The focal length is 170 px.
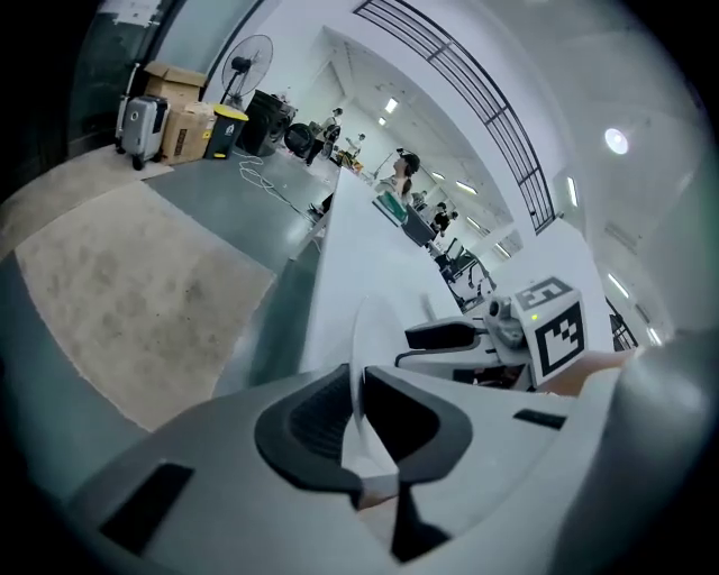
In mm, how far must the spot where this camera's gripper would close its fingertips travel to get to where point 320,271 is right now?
143

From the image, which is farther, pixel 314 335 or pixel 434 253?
pixel 434 253

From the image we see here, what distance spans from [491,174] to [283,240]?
385.6 centimetres

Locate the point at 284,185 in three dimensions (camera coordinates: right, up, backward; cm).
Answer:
(-93.2, 128.2, -191.4)

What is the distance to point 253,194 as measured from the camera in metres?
1.398

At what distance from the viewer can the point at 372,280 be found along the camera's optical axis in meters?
0.290

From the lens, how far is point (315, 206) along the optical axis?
2.075 m

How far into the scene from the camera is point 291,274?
3.869 ft

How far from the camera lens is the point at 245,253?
3.318 feet

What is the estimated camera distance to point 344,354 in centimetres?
16.3

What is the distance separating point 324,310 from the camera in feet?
0.590

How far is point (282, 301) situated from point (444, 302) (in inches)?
35.27

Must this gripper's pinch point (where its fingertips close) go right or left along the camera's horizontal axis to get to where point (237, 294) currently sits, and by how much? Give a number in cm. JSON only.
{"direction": "left", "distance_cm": 67.6}

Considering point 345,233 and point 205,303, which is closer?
point 345,233

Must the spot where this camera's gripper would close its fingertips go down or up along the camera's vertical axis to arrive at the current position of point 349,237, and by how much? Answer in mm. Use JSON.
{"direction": "up", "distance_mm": 149}

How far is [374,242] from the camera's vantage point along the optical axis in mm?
417

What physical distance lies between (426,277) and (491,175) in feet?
12.187

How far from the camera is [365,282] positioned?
27.2 centimetres

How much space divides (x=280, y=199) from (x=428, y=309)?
1.913 meters

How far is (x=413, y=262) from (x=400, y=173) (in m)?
1.327

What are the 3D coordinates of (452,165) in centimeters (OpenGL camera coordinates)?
(275.5, 345.7, -392.8)

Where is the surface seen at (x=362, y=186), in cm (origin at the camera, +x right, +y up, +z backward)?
(2.7, 50.2, -79.7)

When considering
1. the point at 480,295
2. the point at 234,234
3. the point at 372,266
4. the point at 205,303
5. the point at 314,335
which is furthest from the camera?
the point at 480,295

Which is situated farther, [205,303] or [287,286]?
[287,286]

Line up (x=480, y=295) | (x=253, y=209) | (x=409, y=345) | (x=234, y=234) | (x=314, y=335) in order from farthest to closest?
(x=480, y=295)
(x=253, y=209)
(x=234, y=234)
(x=409, y=345)
(x=314, y=335)

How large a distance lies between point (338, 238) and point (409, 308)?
0.627 feet

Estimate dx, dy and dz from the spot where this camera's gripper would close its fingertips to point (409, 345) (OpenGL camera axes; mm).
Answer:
(61, -26, -99)
